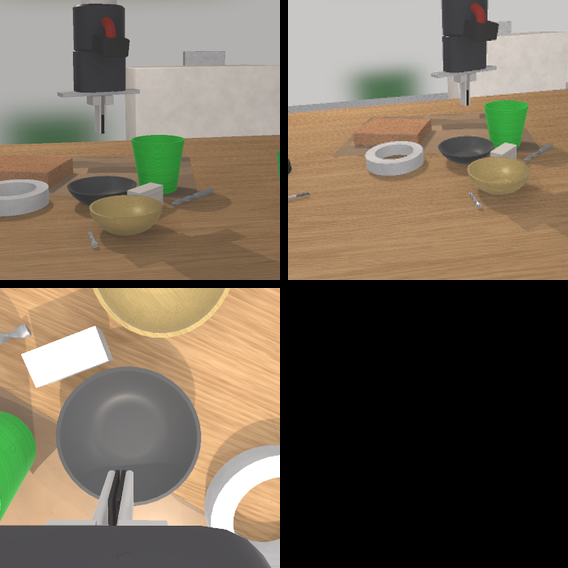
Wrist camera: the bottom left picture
depth of the bowl at <129, 432>
I need it in centimeters. Roughly is fine. Say it as you would aloud. Twenty-three centimetres
depth of the block at <67, 356>
I need it in centimeters. Roughly is fine. Say it as you would aloud. Eighteen centimetres
depth of the point at <83, 467>
I need it in centimeters. Roughly is fine. Say it as you would aloud. Twenty-two centimetres
depth of the point at <101, 421>
I need it in centimeters. Roughly is fine. Say it as you would aloud. Twenty-two centimetres
